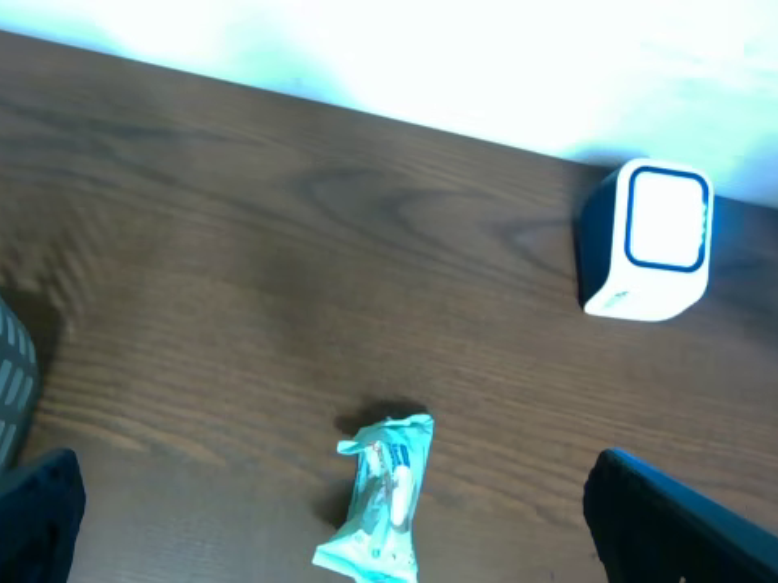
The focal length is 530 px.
Operator: Tell me if the mint-green plastic wipes packet is further right than the fingers.
Robot: Yes.
Operator: How much does the wrist need to advance for the fingertips to be even with the mint-green plastic wipes packet?
Robot: 16.6 centimeters.
Operator: How far do you have to raise or lower the gripper, in its own frame, to point straight at the mint-green plastic wipes packet?
Robot: Down by 23.5 centimeters.
